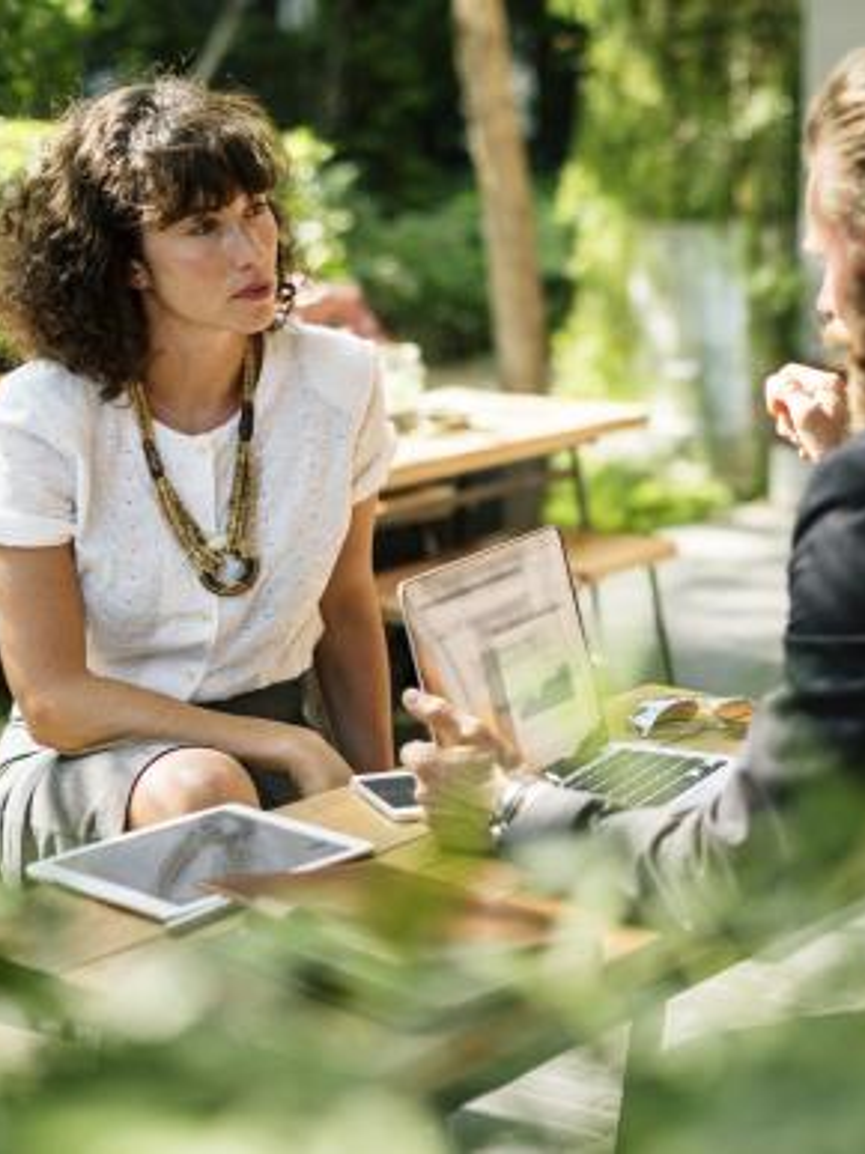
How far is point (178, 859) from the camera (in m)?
2.539
